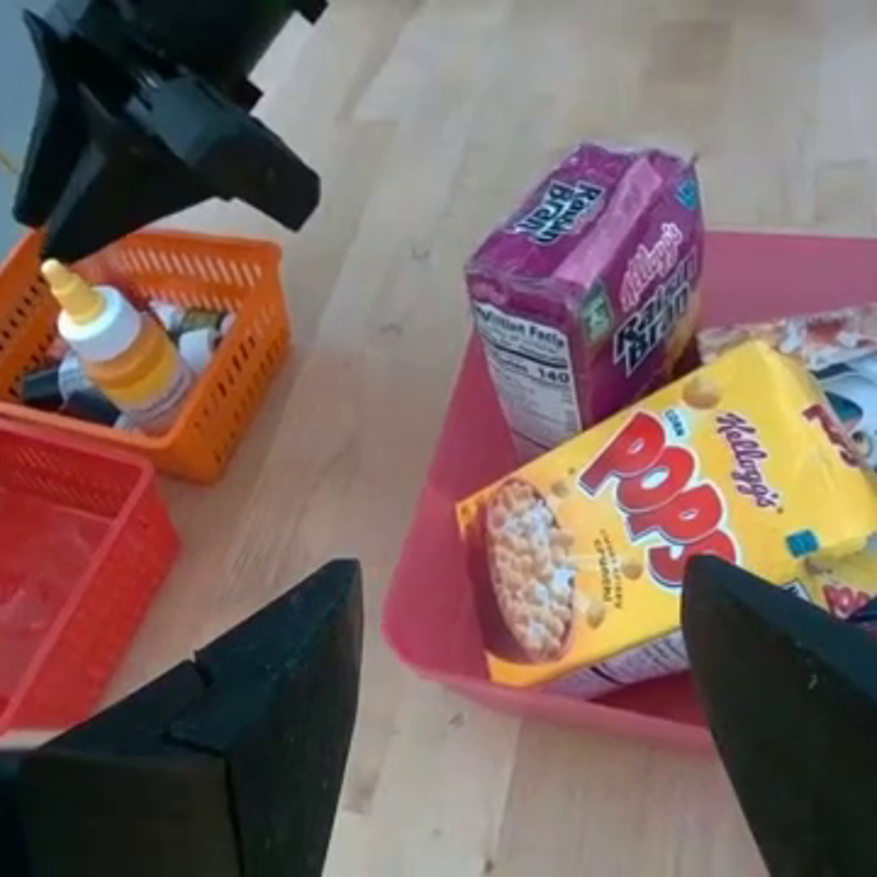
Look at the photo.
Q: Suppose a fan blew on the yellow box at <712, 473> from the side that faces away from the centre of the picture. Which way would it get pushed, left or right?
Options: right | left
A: left
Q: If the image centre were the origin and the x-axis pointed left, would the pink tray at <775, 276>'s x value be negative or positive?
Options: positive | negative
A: negative
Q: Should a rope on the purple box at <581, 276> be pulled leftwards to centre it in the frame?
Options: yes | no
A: yes
